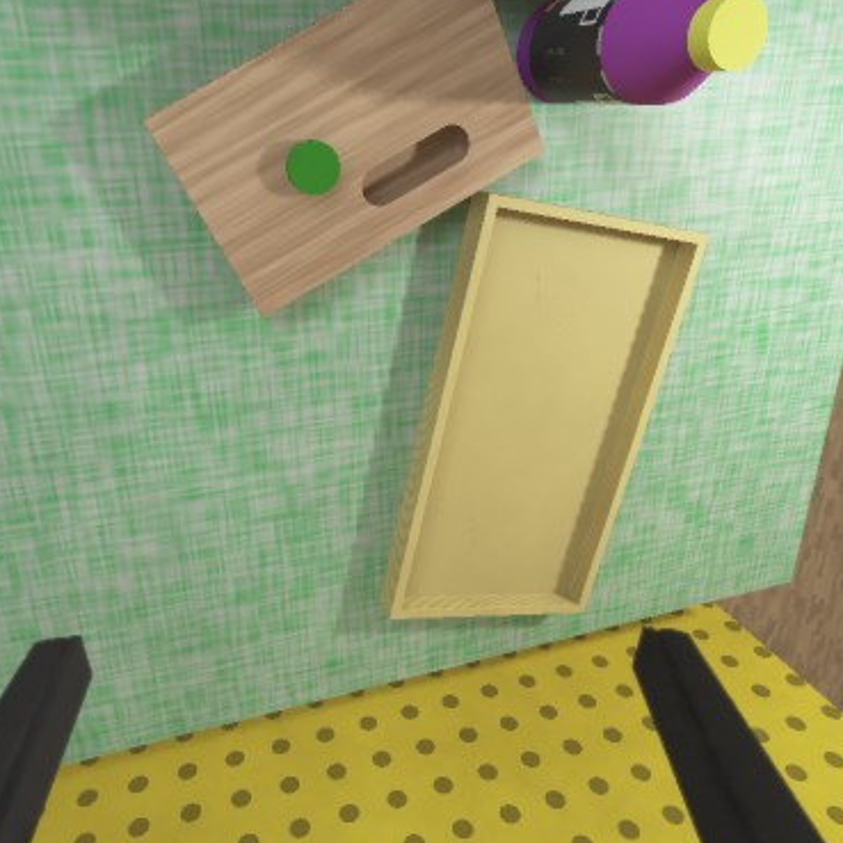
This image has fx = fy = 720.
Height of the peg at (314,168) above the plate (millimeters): 9 mm
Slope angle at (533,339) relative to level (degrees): 0 degrees
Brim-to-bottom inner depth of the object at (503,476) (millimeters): 17 mm
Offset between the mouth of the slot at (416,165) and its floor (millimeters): 19 mm
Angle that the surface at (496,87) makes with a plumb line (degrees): 90 degrees
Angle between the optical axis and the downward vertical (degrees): 32 degrees
